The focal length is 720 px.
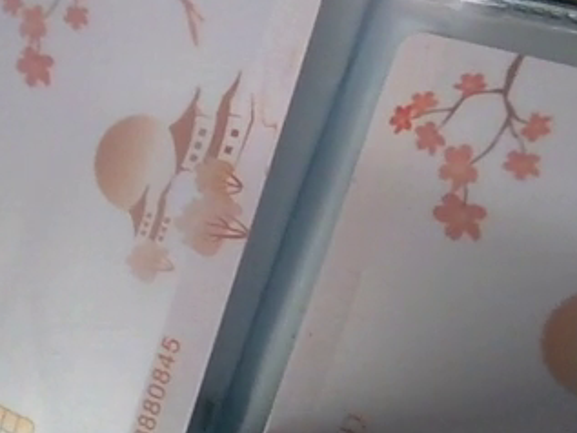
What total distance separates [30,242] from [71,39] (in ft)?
0.10

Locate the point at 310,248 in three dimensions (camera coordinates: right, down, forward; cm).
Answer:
(0.3, 0.4, 9.6)

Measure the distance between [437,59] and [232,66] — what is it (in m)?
0.03

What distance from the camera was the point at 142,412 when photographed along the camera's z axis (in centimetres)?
9.4

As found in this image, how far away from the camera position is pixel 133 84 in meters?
0.10

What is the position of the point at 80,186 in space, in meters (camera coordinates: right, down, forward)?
(-0.029, -0.004, 0.099)

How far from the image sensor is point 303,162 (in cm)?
9.7

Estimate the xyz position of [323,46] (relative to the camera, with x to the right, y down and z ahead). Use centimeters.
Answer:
(0.4, -2.2, 9.5)

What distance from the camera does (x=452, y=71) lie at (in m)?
0.09

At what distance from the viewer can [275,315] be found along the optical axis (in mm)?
97

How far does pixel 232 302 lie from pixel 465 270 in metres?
0.03

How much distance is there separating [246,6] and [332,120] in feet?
0.06

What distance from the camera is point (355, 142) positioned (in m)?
0.10

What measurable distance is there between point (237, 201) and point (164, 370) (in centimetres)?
2.5

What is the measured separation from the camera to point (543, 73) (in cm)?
8.8

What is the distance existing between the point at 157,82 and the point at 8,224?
3.1 centimetres

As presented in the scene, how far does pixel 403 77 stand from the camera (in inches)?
3.62

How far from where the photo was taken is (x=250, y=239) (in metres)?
0.09
